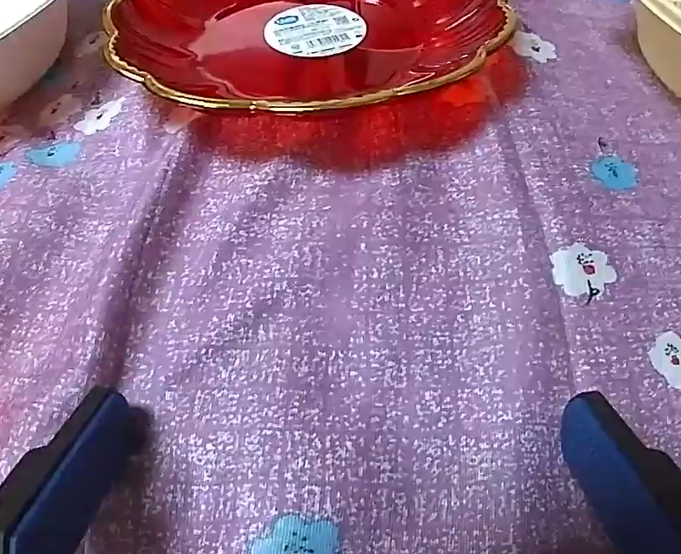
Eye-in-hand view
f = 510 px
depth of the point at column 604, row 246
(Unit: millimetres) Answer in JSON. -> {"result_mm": 141}
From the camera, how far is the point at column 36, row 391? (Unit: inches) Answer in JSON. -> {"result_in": 4.4}
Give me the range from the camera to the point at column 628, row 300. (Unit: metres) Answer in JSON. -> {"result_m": 0.130}
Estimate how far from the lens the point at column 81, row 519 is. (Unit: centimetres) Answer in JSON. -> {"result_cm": 8.1}
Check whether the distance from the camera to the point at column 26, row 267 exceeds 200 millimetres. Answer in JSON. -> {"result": false}
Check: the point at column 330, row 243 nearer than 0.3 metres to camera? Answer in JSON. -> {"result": true}
